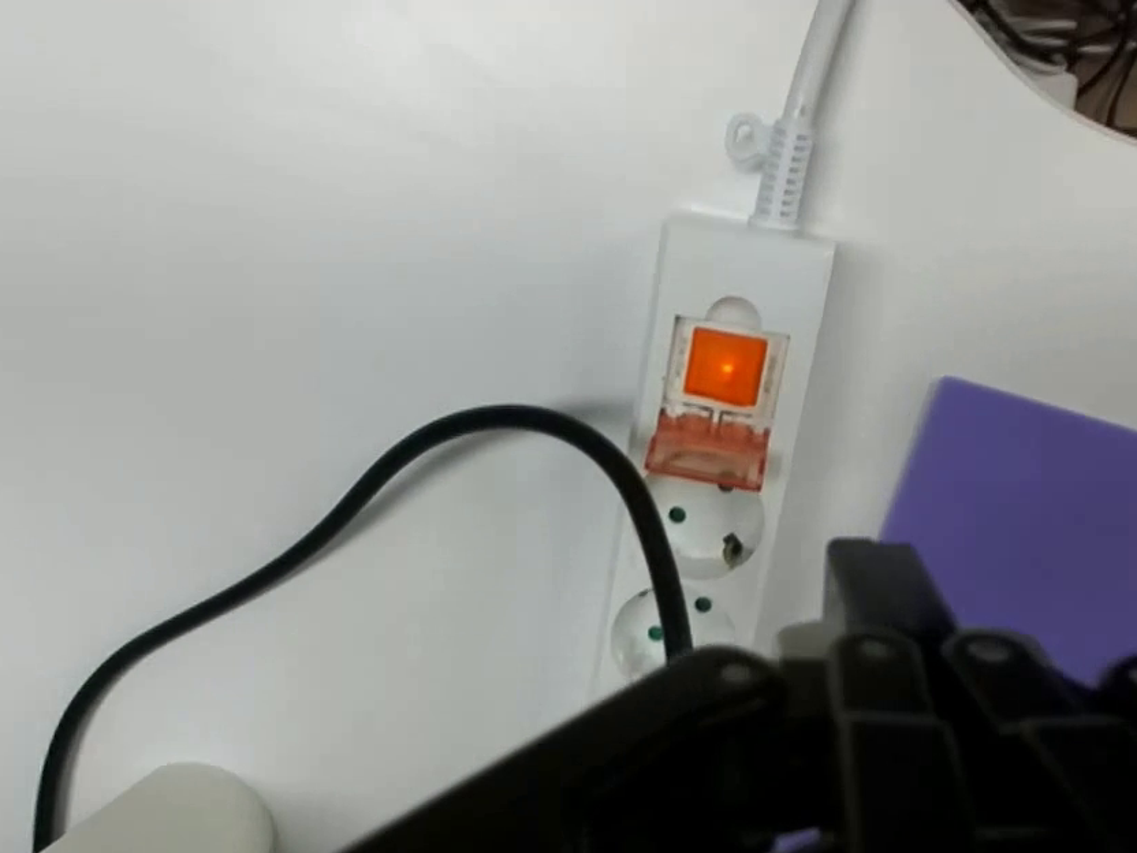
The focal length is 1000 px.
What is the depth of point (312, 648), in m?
0.376
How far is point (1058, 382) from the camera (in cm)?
32.0
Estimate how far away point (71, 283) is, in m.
0.339
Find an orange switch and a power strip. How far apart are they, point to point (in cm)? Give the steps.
Orange switch: at (724, 364), depth ≈ 29.0 cm
Power strip: at (742, 278), depth ≈ 28.0 cm
Difference across the image ≈ 2.3 cm
Depth difference = 29.0 - 28.0 = 1.0 cm
Total distance = √(difference across the image² + depth difference²) = √(2.3² + 1.0²) = 2.5 cm
